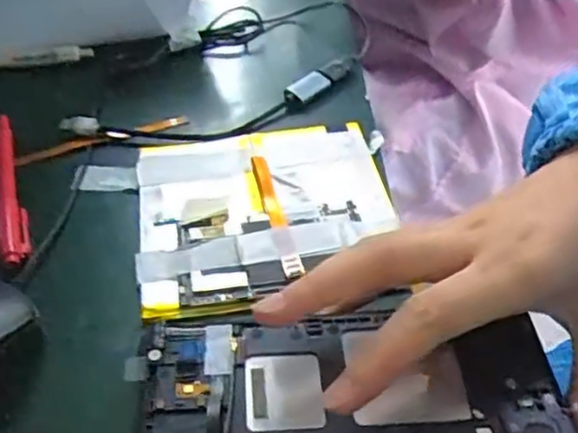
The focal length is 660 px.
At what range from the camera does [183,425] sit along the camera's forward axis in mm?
232

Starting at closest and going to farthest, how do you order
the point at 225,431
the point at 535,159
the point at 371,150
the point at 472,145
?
1. the point at 225,431
2. the point at 535,159
3. the point at 371,150
4. the point at 472,145

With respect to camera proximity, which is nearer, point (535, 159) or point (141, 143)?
point (535, 159)

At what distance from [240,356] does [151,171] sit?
0.15 meters

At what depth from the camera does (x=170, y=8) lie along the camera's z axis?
1.676ft

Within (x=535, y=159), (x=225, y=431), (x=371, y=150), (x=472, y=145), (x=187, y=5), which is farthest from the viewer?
(x=472, y=145)

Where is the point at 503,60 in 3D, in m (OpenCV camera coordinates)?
(0.192, -0.140, 0.608)

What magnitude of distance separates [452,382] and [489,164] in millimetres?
563

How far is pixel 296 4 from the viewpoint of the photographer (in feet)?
2.02

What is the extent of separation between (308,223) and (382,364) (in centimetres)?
12.9

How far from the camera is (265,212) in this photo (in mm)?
341

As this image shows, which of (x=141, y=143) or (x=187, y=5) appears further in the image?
(x=187, y=5)

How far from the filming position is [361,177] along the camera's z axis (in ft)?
1.18

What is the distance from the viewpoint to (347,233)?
1.074 ft

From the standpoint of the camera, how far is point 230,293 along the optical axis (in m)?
0.30

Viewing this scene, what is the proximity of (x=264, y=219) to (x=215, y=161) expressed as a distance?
0.178 feet

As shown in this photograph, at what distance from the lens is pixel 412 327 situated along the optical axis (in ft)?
0.71

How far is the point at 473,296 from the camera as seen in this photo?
22.1cm

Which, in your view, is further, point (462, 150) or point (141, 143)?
point (462, 150)

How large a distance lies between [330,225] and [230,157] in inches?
3.06

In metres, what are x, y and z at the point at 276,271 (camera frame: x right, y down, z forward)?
(-0.006, 0.026, 0.312)

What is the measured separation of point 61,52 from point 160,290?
229 millimetres

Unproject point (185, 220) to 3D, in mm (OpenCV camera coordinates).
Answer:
(-53, 2, 337)
